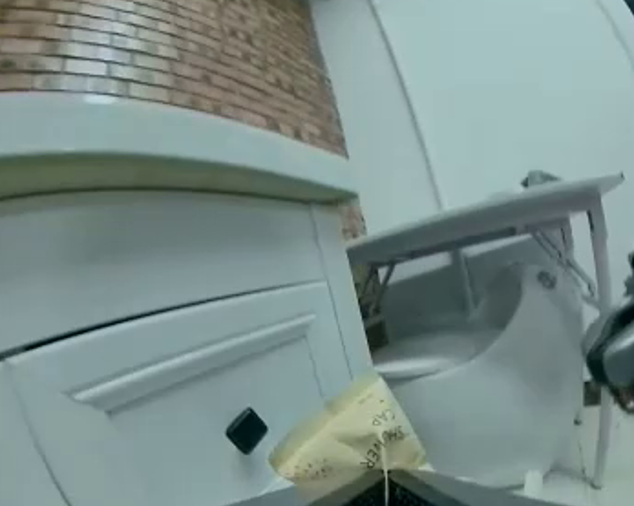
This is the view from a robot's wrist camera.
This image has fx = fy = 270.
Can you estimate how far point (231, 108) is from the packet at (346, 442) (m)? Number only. 1.029
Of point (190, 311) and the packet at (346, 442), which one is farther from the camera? point (190, 311)
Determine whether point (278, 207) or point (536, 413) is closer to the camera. point (278, 207)
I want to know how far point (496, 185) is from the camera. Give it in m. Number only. 0.931
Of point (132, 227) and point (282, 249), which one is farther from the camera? point (282, 249)
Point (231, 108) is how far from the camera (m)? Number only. 0.910
